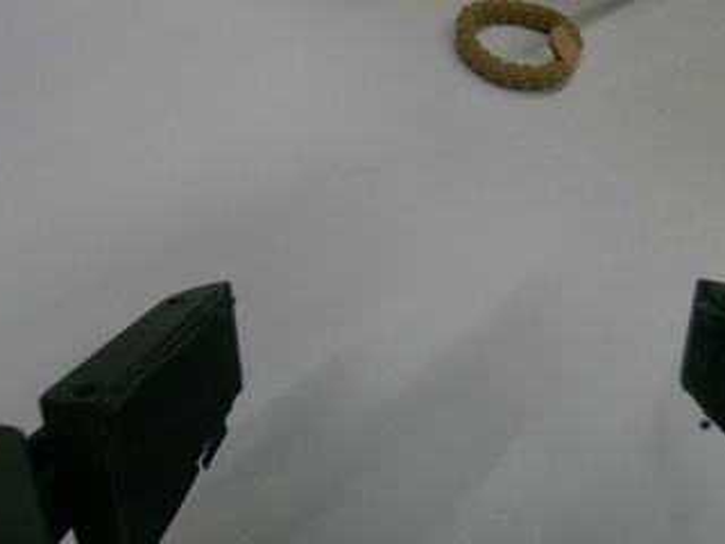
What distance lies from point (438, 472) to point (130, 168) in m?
0.136

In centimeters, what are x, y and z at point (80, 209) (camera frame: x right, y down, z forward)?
(-8.7, -1.9, 16.1)

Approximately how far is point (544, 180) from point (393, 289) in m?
0.070

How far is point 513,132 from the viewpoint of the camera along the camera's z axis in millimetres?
181

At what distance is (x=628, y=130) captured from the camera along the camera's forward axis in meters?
0.182

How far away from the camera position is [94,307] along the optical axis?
14.3cm

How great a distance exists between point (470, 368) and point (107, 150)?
0.459 ft

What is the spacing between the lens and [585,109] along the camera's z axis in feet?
0.617

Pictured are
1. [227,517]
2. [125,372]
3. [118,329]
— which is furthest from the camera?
[118,329]

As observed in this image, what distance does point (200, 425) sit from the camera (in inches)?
3.10

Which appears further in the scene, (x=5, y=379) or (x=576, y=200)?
(x=576, y=200)

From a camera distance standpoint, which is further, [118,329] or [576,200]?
[576,200]

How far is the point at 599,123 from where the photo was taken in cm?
18.4

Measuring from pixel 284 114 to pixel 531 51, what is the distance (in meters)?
0.112

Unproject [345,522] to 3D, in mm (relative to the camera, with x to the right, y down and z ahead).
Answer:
(-4, 57, 113)

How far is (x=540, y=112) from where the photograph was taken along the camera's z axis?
18.7 centimetres

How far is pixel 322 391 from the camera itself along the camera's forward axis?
0.129 m

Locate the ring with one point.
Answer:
(517,44)
